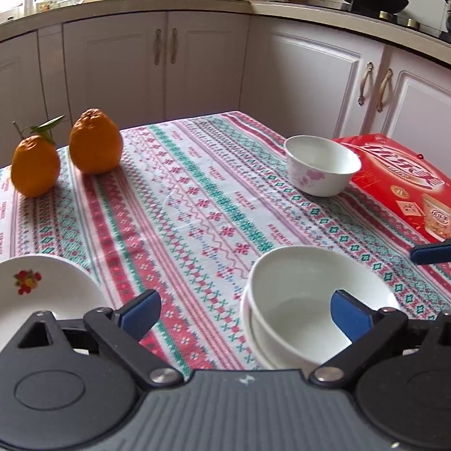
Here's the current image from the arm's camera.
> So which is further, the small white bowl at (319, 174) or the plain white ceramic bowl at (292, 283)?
the small white bowl
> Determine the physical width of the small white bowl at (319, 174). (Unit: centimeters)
8.7 centimetres
